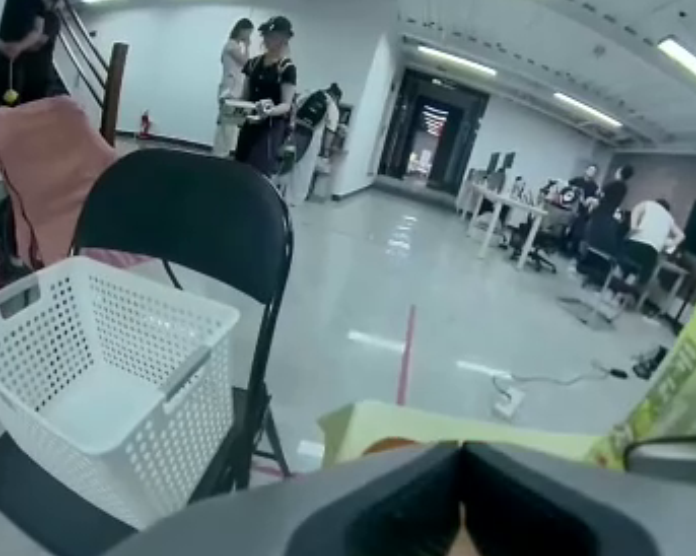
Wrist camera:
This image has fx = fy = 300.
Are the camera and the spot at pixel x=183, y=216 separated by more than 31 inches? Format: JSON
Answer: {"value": false}
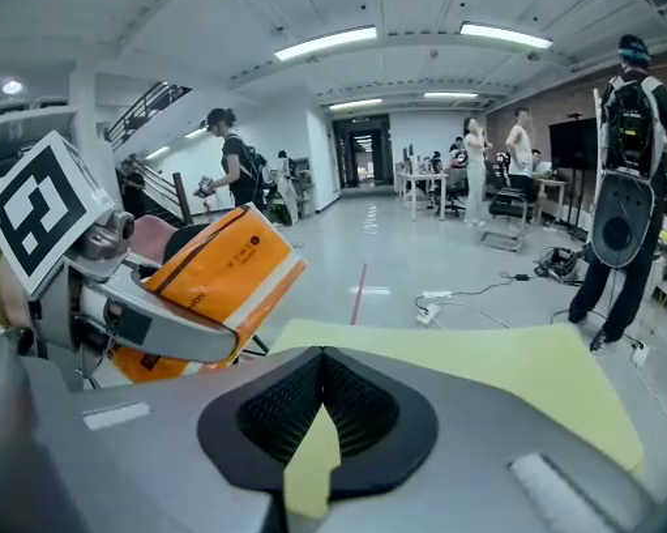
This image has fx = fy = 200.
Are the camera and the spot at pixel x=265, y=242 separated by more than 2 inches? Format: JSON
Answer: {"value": true}
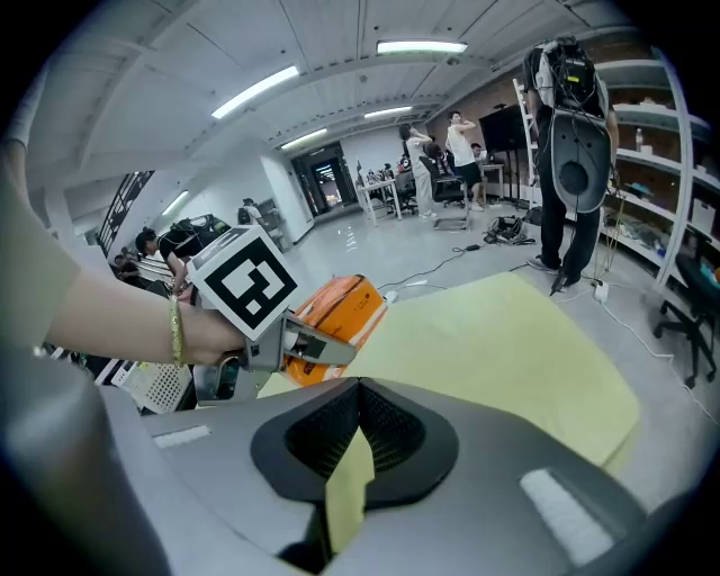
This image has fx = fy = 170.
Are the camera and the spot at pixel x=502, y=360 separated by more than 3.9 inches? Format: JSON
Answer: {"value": true}
